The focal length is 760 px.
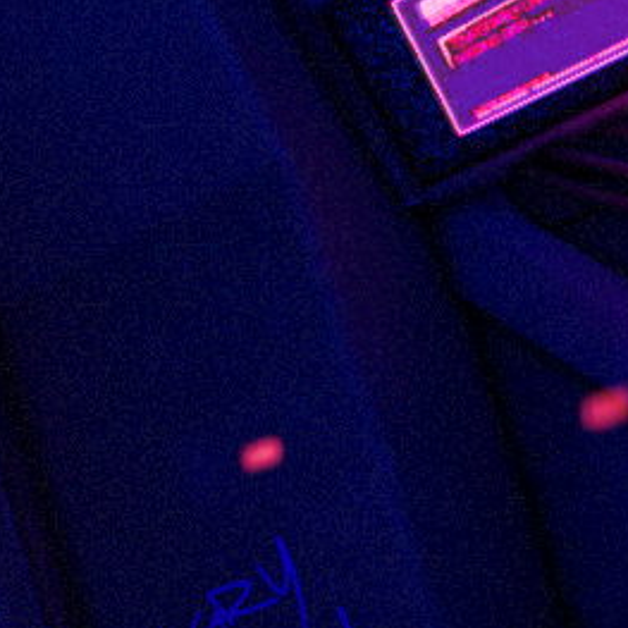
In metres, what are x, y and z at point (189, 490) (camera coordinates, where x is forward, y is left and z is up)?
(4.79, 0.75, -1.13)

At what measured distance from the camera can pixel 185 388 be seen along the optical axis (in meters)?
4.84

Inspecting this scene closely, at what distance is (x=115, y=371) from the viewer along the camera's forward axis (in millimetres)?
5111

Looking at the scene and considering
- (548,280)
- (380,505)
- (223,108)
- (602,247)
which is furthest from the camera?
(602,247)

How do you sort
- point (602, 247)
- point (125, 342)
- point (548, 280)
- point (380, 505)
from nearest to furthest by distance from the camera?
1. point (380, 505)
2. point (125, 342)
3. point (548, 280)
4. point (602, 247)

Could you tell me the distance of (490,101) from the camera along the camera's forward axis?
5426 mm

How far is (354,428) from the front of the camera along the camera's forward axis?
4.24 meters

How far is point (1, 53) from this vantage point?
4895 mm

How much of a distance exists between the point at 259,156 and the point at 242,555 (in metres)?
2.34

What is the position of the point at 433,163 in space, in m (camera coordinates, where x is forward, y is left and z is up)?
(5.78, -0.91, 1.06)

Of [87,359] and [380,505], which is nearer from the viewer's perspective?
[380,505]

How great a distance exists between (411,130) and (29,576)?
3.99 meters

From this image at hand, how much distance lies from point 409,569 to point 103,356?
2.44 m

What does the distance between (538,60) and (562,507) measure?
3.38 meters

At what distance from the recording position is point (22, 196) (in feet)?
17.1

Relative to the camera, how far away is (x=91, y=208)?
16.7 ft

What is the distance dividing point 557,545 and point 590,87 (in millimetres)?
3514

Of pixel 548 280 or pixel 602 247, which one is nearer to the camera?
pixel 548 280

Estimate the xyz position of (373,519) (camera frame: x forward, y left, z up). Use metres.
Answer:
(4.15, -0.34, -1.16)

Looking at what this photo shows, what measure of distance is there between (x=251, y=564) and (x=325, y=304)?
1.64 metres

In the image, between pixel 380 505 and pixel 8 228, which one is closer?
pixel 380 505

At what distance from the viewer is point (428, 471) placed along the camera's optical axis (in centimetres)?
455

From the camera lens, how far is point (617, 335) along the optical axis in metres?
5.56
